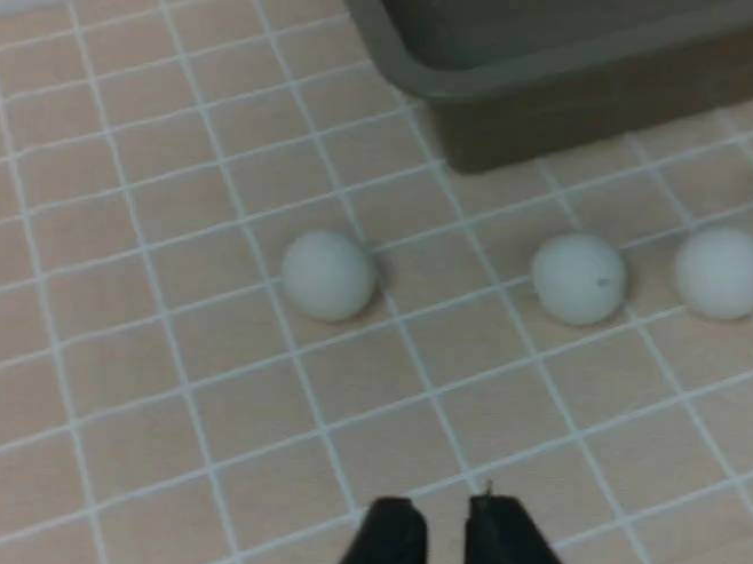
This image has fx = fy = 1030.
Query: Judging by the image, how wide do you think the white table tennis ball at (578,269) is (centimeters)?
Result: 3.7 cm
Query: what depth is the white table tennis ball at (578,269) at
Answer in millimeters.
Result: 416 mm
